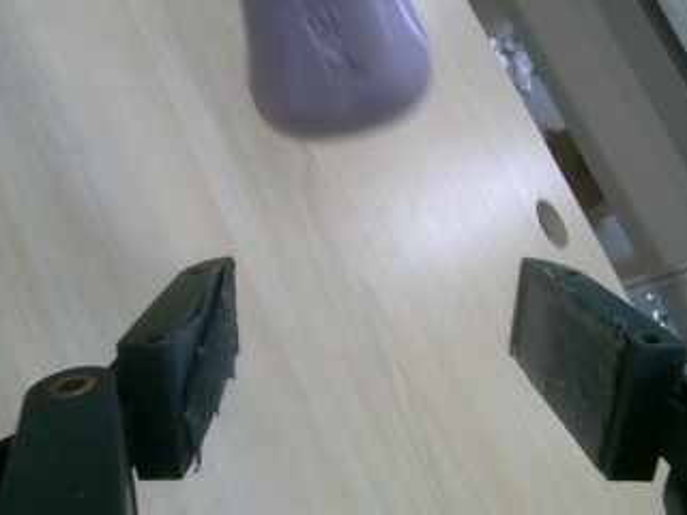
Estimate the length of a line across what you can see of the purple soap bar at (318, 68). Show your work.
Real size ≈ 4.8 cm
Endpoints: (250, 68), (430, 68)
Apparent size = 430 − 250 = 180 px
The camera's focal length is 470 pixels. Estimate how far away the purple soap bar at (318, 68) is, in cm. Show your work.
Depth = focal length × real size ÷ apparent size = 470 × 4.8 ÷ 180 = 12.5 cm
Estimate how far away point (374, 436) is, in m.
0.229
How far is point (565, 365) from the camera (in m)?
0.081
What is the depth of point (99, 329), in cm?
17.1
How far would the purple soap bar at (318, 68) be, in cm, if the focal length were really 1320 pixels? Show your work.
Depth = focal length × real size ÷ apparent size = 1320 × 4.8 ÷ 180 = 35.2 cm
